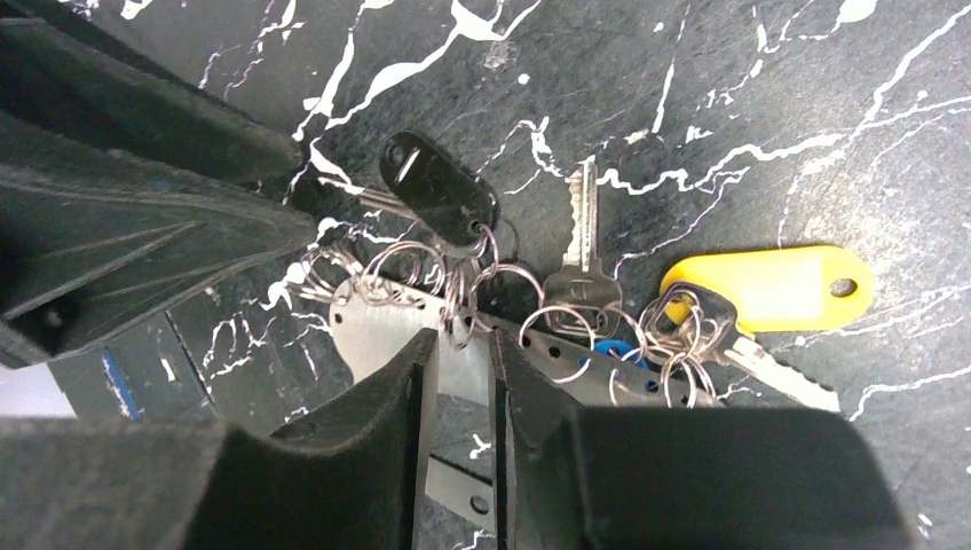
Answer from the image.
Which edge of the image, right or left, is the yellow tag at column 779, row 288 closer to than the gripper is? right
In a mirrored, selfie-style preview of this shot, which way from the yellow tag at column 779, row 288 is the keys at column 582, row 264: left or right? right
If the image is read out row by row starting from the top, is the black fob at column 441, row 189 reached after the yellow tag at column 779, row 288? no
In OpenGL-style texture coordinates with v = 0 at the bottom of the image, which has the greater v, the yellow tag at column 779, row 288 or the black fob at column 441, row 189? the black fob
